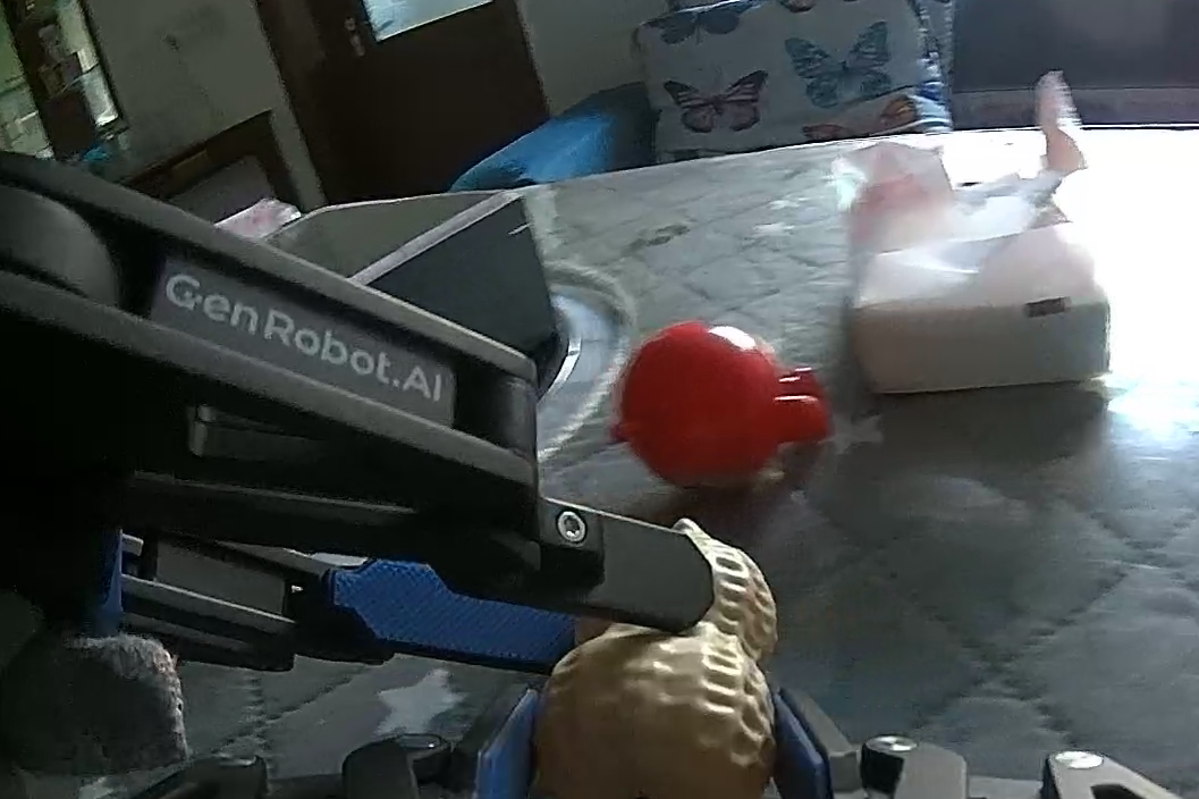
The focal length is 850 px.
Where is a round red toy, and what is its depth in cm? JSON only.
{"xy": [711, 420], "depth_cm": 22.3}
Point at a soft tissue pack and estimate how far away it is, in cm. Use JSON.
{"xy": [981, 316], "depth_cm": 24.0}
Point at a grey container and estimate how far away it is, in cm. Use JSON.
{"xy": [450, 260], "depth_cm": 32.8}
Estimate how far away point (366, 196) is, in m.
2.497
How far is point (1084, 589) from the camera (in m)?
0.183
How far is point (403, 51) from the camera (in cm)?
222.5
